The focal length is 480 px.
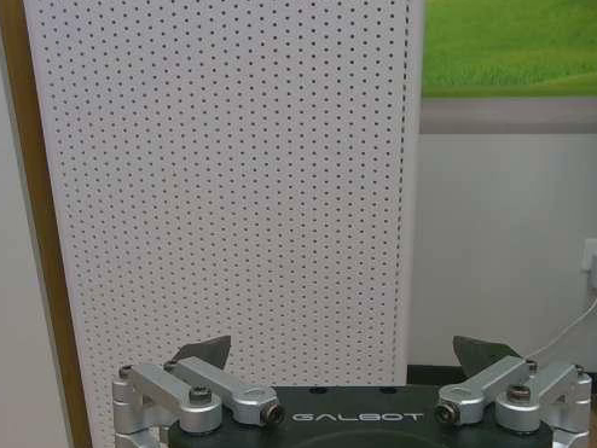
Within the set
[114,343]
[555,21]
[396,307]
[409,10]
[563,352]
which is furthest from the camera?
[563,352]

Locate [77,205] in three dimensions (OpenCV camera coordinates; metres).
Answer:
(-0.337, -0.027, 0.741)

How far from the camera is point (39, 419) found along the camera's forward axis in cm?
88.7

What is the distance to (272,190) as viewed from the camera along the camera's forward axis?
694 mm

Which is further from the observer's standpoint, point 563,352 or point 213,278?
point 563,352

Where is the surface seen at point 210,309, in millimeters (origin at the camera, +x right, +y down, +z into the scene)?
(-138, 136, 756)

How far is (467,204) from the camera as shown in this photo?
1.174 metres

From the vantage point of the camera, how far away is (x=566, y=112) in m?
1.088

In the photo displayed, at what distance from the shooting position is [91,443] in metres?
0.915

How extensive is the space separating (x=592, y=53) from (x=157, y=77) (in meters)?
0.955

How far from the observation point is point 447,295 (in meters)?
1.241

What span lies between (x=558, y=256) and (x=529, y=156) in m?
0.270

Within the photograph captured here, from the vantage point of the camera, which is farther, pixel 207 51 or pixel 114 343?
pixel 114 343

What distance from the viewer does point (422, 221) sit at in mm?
1195

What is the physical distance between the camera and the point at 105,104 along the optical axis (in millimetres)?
695

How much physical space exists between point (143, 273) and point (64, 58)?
330mm

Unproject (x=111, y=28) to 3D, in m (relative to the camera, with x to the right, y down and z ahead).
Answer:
(-0.255, -0.268, 0.666)

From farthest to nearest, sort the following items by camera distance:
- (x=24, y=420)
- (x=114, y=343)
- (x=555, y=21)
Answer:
1. (x=555, y=21)
2. (x=24, y=420)
3. (x=114, y=343)

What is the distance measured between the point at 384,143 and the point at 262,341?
1.184 ft

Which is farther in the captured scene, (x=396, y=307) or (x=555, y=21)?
(x=555, y=21)

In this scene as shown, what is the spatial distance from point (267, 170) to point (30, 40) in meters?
0.379

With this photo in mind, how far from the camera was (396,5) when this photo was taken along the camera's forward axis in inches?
24.09

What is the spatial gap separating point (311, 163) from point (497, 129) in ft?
2.134
